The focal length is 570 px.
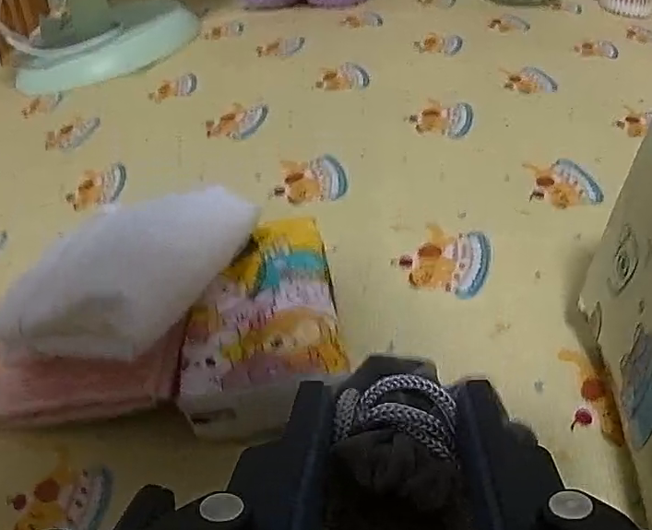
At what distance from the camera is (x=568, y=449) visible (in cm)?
15.2

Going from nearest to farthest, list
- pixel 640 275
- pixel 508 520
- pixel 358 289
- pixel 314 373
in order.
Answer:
1. pixel 508 520
2. pixel 640 275
3. pixel 314 373
4. pixel 358 289

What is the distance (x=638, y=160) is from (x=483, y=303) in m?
0.085

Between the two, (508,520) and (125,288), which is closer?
(508,520)

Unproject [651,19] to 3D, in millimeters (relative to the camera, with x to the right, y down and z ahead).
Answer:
(292, -227, 423)

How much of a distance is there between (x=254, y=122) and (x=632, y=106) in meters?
0.226

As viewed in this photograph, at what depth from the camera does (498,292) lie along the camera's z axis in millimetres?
202

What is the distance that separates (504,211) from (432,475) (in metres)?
0.154

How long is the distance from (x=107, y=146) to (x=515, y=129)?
0.236 meters

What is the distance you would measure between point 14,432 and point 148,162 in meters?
0.169

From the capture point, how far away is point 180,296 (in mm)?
151

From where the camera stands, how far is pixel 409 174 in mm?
263

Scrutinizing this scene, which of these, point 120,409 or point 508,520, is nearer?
point 508,520

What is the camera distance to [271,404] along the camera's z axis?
0.159m

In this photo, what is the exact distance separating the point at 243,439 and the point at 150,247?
64 mm

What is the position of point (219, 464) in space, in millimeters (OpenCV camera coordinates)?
(-33, 60, 163)

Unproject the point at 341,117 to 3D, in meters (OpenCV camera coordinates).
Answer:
(0.008, -0.082, 0.312)

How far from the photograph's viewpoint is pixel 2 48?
587 millimetres

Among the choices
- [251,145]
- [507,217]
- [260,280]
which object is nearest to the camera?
[260,280]

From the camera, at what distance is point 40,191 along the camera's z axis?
0.294m

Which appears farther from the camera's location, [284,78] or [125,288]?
[284,78]

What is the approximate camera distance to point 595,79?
326 mm

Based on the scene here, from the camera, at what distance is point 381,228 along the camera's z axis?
0.775 feet
